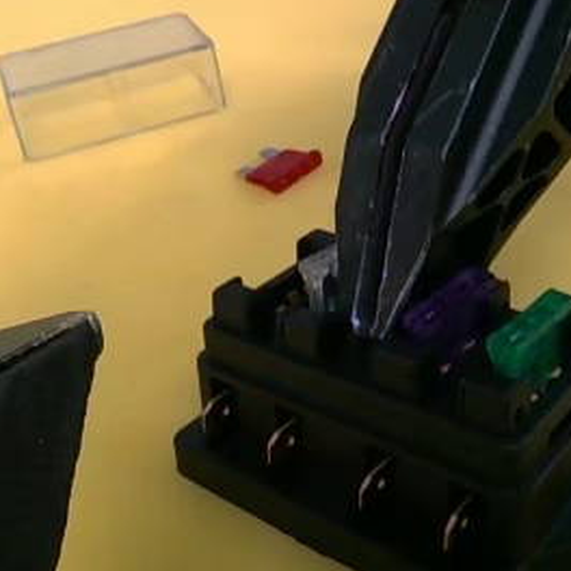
Let's figure out how wide the green fuse at pixel [533, 336] is. Measure in centimeters. A rough figure will do. Leave out the unit. -> 1
real length of the cover (centimeters)? A rough figure will do. Leave out the unit. -> 7
distance from camera to the red fuse at pixel [280, 167] (centimeters)? A rough figure will do. Leave out the unit. -> 24
Which sits closer to the camera, the box or the cover, in this frame? -> box
Determine whether the cover is narrower than 8.7 centimetres. (Y/N) -> Y.
